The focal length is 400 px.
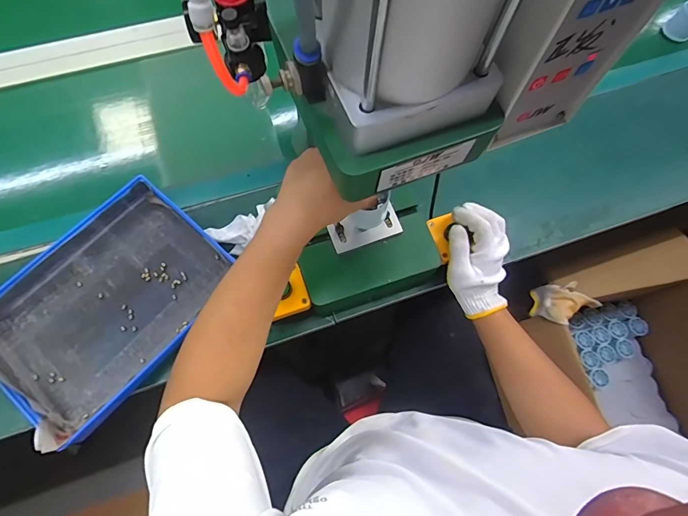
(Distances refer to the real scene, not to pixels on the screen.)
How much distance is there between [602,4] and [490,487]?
33.2 cm

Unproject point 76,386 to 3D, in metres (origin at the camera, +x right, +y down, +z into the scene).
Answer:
(-0.369, 0.177, 0.556)

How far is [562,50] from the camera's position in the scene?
0.253 m

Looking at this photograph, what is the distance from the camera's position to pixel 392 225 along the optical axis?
571mm

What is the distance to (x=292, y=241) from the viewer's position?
385mm

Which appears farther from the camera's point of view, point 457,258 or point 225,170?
point 225,170

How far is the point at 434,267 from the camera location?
570 mm

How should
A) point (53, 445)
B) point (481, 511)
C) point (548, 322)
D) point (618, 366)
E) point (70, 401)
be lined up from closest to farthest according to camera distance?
1. point (481, 511)
2. point (53, 445)
3. point (70, 401)
4. point (548, 322)
5. point (618, 366)

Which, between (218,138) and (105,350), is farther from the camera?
(218,138)

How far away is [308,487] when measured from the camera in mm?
593

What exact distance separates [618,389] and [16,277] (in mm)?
1522

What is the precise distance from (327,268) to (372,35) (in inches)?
14.86

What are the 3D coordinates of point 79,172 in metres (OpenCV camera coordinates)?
(-0.450, -0.146, 0.686)

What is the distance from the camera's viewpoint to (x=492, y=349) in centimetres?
58.4

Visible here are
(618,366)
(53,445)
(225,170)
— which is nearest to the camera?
(53,445)

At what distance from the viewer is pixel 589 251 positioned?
1.341 m

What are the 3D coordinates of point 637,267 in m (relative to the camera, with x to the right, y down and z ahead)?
(0.931, 0.029, 1.253)

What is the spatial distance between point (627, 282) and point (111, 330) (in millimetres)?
1488

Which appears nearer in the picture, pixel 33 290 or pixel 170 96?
pixel 33 290

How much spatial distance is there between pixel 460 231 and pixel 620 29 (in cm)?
30.6

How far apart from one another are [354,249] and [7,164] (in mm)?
626

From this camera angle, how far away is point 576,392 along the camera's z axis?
1.719ft

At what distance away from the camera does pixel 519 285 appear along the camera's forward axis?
104.0cm
